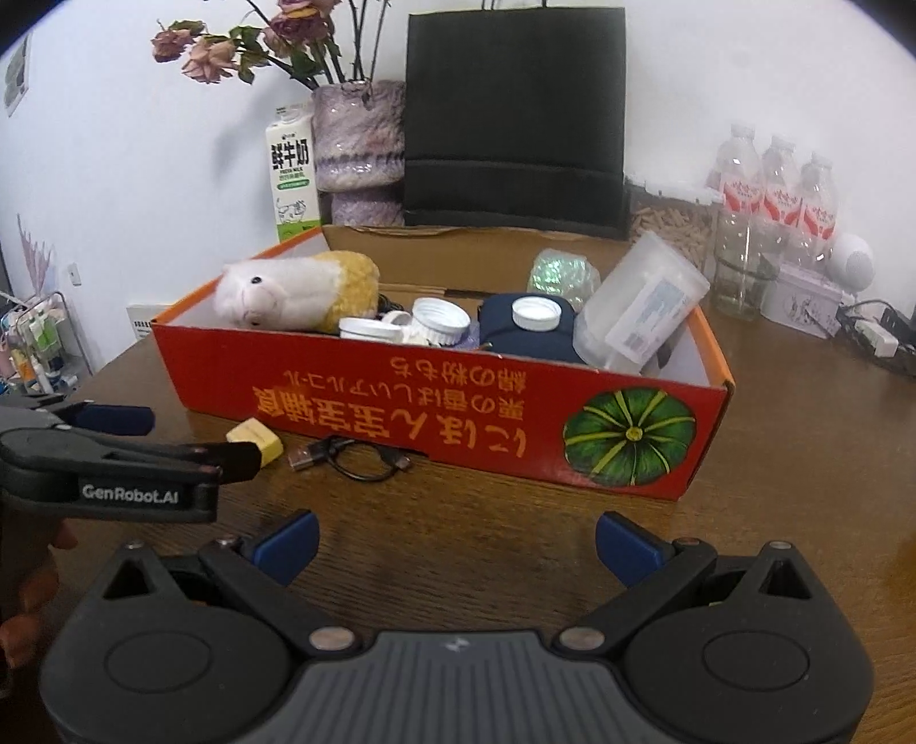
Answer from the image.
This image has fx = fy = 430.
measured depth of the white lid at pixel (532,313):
25.3 cm
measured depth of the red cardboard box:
18.0 cm
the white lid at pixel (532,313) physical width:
3.0 cm
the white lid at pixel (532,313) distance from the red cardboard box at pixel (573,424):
9.8 cm
